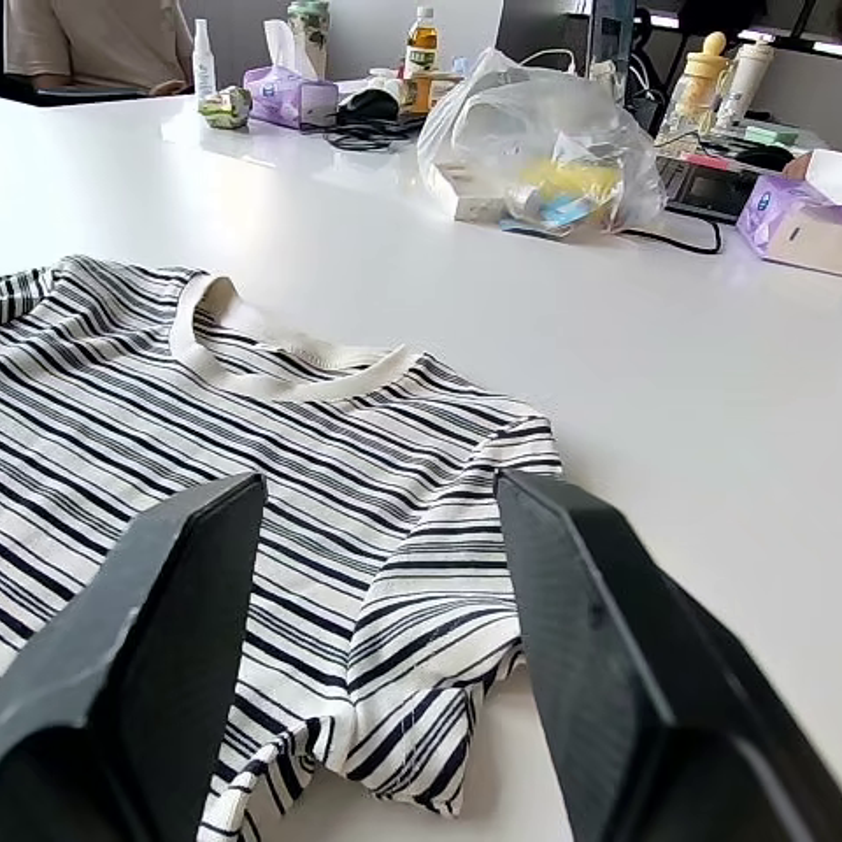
Prompt: Wider than 6.7 centimeters? I mean the plastic bag. Yes or no?
Response: yes

Prompt: Depth check: which is nearer the camera, the tissue box or the bottle?
Response: tissue box

Prompt: Work out how far the plastic bag at pixel (541, 151) is from the tissue box at pixel (821, 227). I need it in centimetres. Round it.
Response: 30

